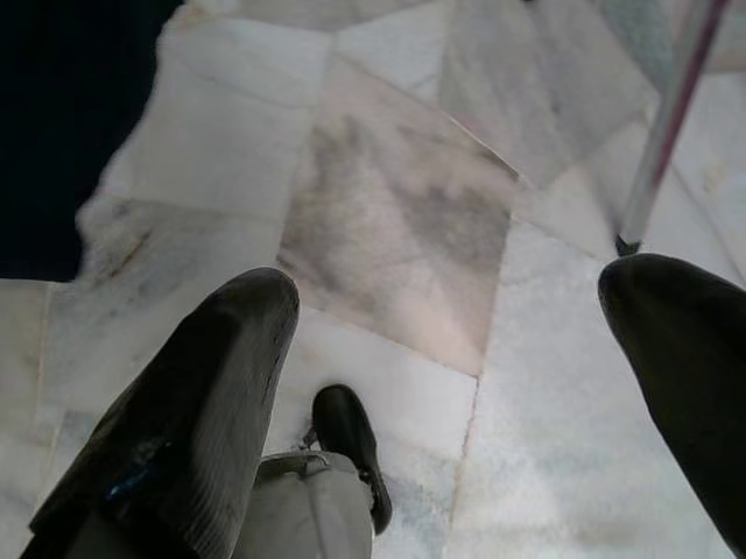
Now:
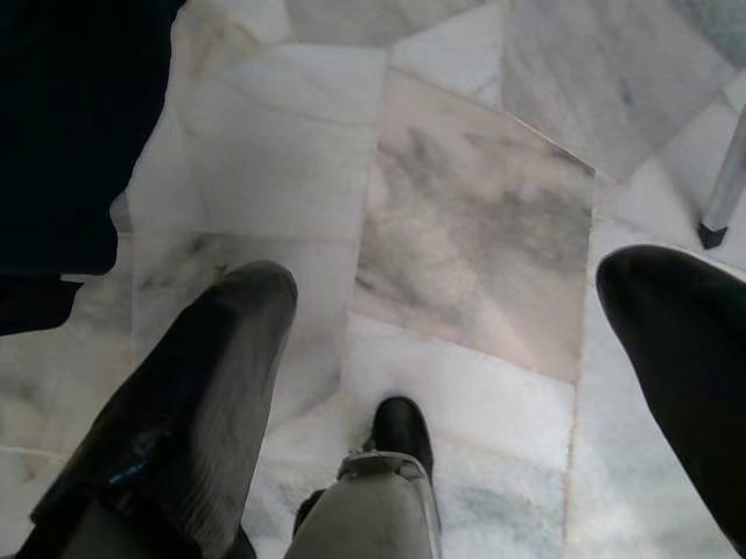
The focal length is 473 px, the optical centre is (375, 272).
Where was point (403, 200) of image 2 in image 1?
[332, 186]
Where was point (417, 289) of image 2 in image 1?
[336, 273]
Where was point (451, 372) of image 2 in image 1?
[360, 356]
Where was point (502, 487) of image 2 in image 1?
[397, 471]
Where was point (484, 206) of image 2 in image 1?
[409, 199]
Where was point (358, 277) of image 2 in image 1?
[279, 256]
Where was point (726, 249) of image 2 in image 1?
hidden
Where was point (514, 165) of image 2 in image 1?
[442, 162]
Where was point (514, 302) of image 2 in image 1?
[428, 294]
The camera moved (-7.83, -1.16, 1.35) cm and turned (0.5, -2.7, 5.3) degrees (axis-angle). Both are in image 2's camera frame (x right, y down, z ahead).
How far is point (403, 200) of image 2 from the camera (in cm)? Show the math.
Same point in image 1: (332, 186)
Lens distortion: small
Without the rotation = (332, 186) rotated by (-0.5, 2.7, -5.3) degrees = (347, 194)
Parallax in x = 347 - 403 = -56 px
Pixels from centre = 347 - 375 = -28 px
Depth = (focal length * move right - pixels from centre * move ahead) / parallax = (473 * (-7.83) - (-28) * 1.35) / (-56) = (-3703.59 - (-37.8)) / (-56) = -3665.79 / (-56) = 65.5 cm
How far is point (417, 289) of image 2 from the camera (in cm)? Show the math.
Same point in image 1: (336, 273)
Lens distortion: small
Without the rotation = (336, 273) rotated by (-0.5, 2.7, -5.3) degrees = (359, 280)
Parallax in x = 359 - 417 = -58 px
Pixels from centre = 359 - 375 = -16 px
Depth = (focal length * move right - pixels from centre * move ahead) / parallax = (473 * (-7.83) - (-16) * 1.35) / (-58) = (-3703.59 - (-21.6)) / (-58) = -3681.99 / (-58) = 63.5 cm
